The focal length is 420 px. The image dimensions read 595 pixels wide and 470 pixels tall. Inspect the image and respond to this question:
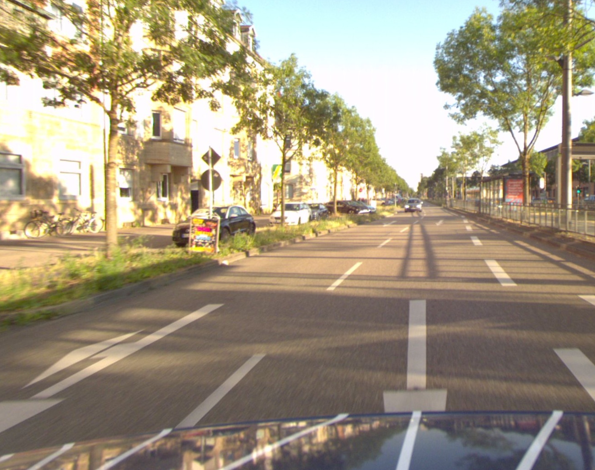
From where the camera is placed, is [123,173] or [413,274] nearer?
[413,274]

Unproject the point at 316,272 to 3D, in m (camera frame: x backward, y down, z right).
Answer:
(-9.96, 0.86, 0.54)

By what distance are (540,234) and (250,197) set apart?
101 ft

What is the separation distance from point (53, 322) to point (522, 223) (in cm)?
1592

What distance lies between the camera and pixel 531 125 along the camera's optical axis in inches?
737

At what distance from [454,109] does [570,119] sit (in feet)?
24.8

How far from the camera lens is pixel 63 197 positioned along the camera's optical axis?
70.7 feet

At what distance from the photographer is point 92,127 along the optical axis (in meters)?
22.8

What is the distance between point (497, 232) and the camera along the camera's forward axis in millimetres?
16563

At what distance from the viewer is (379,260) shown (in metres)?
11.0

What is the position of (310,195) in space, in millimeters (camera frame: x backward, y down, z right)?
(-62932, -5830, 2546)

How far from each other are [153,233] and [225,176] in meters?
13.5

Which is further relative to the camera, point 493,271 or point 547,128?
point 547,128

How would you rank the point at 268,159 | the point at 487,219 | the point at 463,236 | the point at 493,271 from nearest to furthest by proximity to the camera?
the point at 493,271, the point at 463,236, the point at 487,219, the point at 268,159

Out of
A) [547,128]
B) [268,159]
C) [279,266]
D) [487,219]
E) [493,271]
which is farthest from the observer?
[268,159]

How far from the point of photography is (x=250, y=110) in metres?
21.4

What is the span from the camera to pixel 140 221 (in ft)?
86.6

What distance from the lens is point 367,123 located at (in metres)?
33.5

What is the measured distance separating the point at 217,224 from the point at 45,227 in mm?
11323

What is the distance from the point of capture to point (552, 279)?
7.15 metres

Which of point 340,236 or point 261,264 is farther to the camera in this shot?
point 340,236

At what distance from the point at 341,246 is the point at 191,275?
614 cm

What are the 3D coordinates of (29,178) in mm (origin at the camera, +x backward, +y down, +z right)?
(-19940, -2322, -9919)
